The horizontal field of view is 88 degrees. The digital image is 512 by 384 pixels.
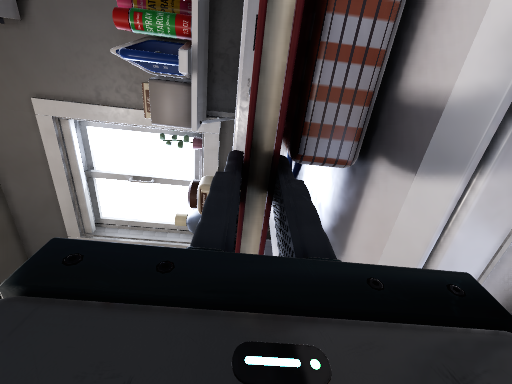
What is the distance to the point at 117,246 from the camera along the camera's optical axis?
0.249 feet

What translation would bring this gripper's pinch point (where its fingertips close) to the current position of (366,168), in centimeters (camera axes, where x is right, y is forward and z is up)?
(9.2, 1.4, 0.0)

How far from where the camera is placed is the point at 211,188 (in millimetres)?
139

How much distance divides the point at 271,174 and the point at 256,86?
0.053 metres

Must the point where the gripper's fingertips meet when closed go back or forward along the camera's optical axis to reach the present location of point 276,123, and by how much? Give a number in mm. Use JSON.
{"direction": "back", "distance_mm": 49}

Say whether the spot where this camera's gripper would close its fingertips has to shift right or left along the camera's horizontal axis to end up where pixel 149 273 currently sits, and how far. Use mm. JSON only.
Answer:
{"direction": "left", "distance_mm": 28}

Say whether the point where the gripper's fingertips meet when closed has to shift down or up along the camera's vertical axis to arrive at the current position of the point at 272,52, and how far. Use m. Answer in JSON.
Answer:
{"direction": "up", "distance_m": 0.055}

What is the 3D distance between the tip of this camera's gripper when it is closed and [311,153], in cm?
4.6

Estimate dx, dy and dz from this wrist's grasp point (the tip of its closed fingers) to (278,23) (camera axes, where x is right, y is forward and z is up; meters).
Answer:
(0.011, -0.072, 0.067)

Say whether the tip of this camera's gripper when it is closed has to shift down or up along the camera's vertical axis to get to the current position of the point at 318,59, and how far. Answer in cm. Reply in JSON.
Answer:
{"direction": "up", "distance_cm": 7.2}

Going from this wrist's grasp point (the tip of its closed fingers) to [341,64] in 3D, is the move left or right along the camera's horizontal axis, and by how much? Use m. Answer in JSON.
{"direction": "right", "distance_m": 0.059}

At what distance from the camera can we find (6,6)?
2.721 ft

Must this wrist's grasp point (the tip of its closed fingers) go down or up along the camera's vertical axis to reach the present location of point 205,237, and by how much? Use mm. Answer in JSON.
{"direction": "down", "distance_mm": 37}

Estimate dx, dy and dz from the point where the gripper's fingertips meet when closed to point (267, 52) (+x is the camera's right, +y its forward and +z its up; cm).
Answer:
(0.5, -6.6, 5.5)

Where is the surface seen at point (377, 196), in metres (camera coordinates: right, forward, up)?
(0.096, 0.209, -0.004)

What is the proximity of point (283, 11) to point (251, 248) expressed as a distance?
0.151 m

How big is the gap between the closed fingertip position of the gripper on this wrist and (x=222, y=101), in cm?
89.6

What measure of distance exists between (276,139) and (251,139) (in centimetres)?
1.5

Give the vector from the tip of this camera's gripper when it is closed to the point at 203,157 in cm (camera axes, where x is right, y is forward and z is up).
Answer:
(-22.7, 92.7, 12.9)

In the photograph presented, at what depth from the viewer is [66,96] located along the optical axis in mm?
1010
